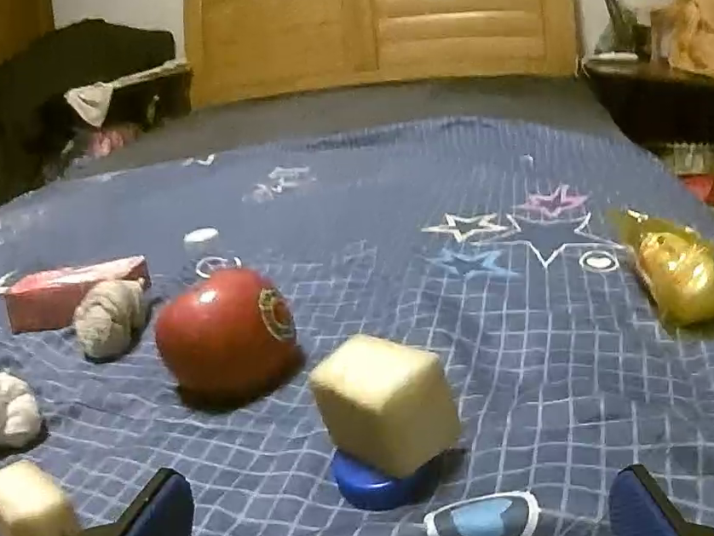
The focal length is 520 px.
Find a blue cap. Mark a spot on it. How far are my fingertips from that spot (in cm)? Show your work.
Where the fingertips would meet: at (405, 466), depth: about 12.9 cm
Blue cap: at (381, 487), depth: about 19.3 cm
Ahead = object depth - fingertip depth = 19.3 - 12.9 = 6.4 cm
Right of the fingertips: about -0.9 cm
Down from the fingertips: about 2.7 cm
Distance = sqrt(ahead^2 + right^2 + down^2) = sqrt(6.4^2 + (-0.9)^2 + 2.7^2) = 7.0 cm
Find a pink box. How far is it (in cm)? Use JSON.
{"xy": [74, 290], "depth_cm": 36.2}
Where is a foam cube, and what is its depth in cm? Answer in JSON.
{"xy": [385, 406], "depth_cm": 18.0}
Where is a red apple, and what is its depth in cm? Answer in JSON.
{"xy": [227, 332], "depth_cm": 25.8}
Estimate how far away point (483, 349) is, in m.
0.275
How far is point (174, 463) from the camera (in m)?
0.230
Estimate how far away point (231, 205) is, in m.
0.636
